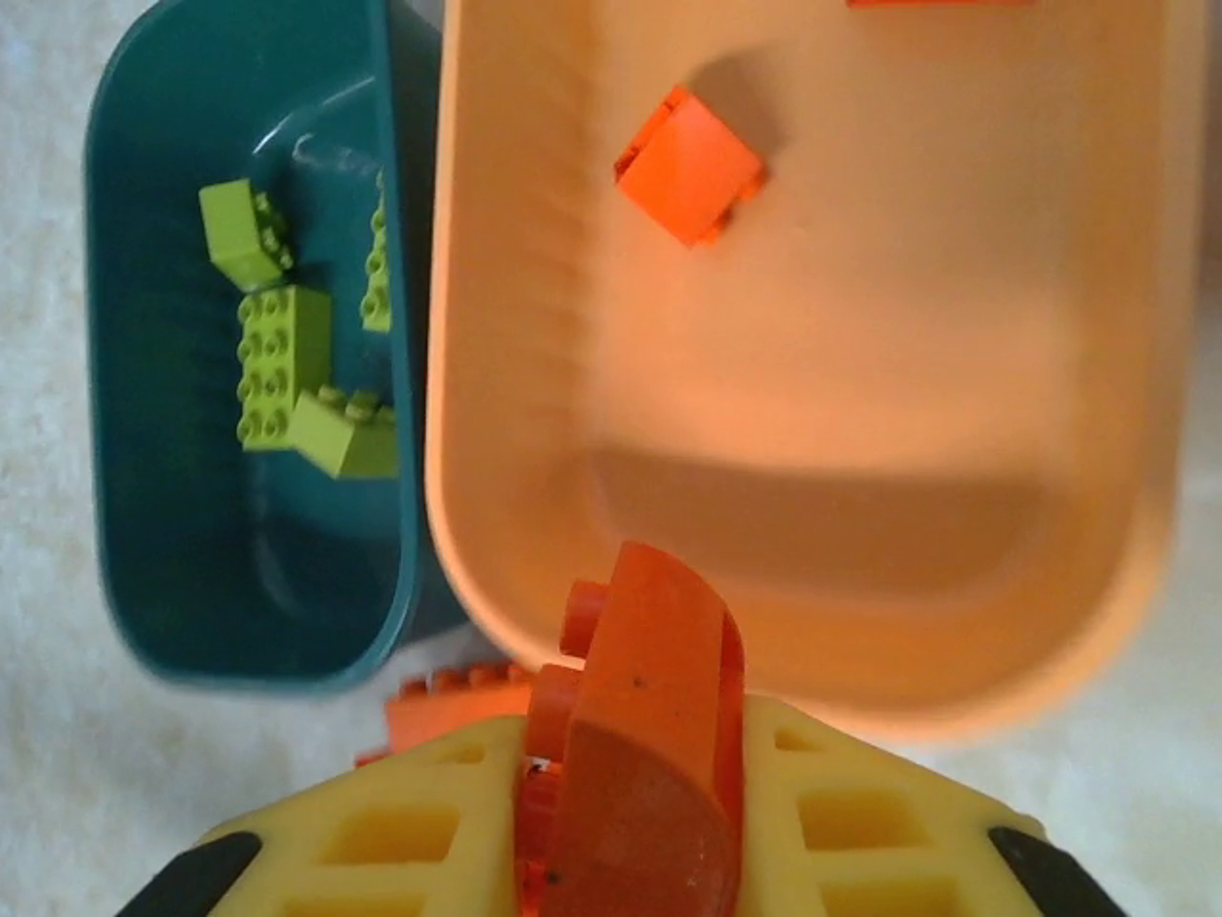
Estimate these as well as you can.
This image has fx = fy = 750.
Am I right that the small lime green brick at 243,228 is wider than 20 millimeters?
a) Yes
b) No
a
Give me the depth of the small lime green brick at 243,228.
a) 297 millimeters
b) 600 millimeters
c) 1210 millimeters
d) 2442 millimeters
a
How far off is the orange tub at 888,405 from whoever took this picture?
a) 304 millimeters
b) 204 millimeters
b
